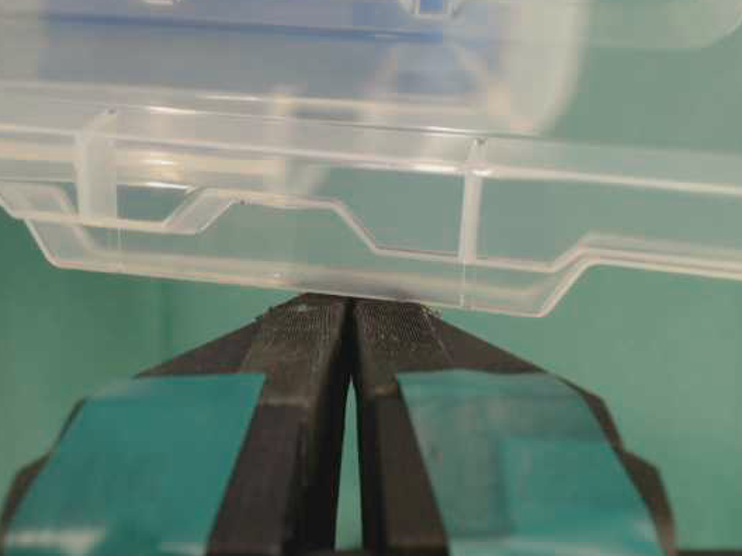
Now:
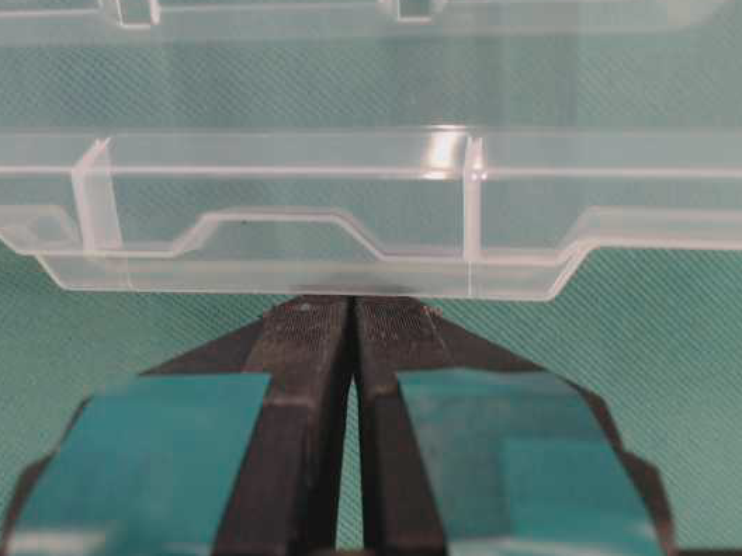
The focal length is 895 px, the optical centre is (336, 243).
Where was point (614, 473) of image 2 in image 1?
on the gripper
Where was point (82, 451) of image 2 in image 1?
on the gripper
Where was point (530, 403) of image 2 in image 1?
on the gripper
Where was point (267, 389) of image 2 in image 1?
on the gripper
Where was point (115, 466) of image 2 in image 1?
on the gripper
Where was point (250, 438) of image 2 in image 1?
on the gripper
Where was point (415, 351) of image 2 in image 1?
on the gripper
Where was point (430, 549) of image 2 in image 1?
on the gripper
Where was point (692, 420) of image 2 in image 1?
out of view
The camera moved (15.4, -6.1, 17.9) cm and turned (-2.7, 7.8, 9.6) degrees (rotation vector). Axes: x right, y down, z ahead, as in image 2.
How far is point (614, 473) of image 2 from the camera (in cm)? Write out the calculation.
Same point in image 1: it moves with the camera, so can't triangulate
Estimated depth ≈ 7.1 cm
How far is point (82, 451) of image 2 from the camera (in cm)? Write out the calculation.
Same point in image 1: it moves with the camera, so can't triangulate
Estimated depth ≈ 7.5 cm
